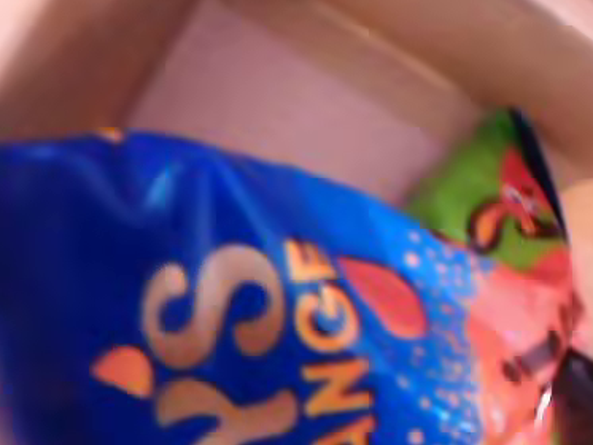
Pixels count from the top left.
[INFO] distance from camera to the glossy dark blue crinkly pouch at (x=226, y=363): 9.1 centimetres
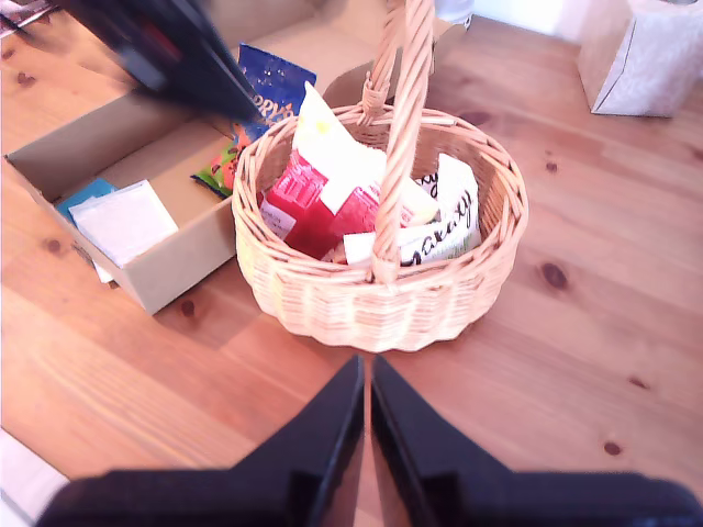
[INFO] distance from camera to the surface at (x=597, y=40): 59.7 centimetres
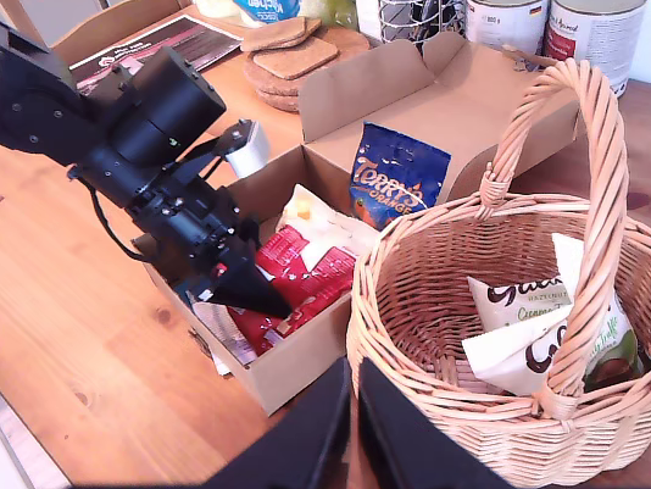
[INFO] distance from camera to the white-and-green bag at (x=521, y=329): 30.8 centimetres
